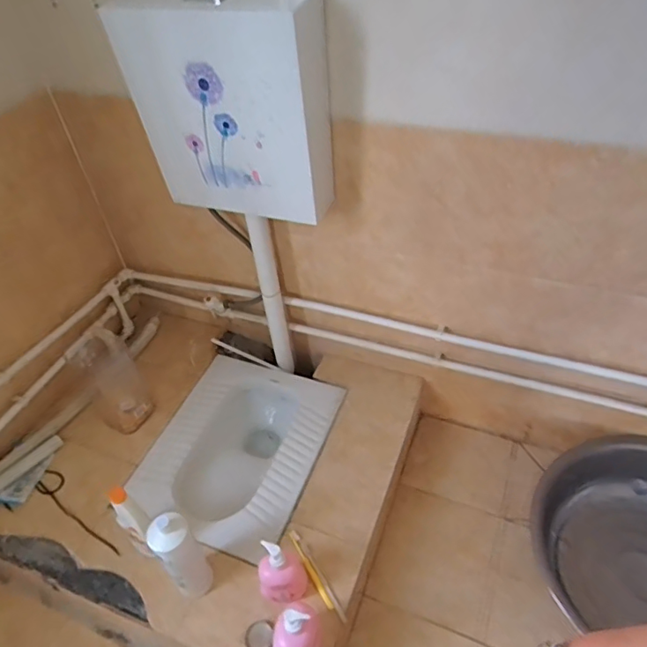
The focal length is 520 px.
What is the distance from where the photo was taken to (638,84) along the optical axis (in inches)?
38.33

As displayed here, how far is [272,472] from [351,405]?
28.0cm

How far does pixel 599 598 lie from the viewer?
3.968 ft

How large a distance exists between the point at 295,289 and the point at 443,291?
41.1cm

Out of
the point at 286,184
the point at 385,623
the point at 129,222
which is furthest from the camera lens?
the point at 129,222

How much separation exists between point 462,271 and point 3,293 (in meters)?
1.128

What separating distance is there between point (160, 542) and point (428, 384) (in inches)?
33.84

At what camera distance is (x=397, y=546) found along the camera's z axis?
1332 millimetres

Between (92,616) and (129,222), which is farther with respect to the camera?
(129,222)

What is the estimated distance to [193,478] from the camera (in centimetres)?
137.2

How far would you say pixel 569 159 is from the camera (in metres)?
0.923

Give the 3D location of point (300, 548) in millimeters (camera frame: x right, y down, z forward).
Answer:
(-52, 498, 1153)

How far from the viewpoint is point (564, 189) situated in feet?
3.186

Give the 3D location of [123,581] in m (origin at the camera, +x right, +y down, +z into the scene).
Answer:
(-0.430, 0.556, 1.124)

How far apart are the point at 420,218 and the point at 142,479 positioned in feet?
3.088

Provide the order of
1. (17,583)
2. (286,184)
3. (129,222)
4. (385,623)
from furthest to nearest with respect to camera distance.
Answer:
(129,222) → (17,583) → (385,623) → (286,184)

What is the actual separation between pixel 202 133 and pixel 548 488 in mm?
1133

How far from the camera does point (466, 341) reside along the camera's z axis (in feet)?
4.272

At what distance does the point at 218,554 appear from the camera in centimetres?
116.0

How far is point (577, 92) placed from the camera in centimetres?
110.7

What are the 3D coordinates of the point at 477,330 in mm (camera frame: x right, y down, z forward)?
(375, 18, 1273)

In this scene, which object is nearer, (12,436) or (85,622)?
(85,622)

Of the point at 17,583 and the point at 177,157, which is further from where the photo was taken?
the point at 17,583
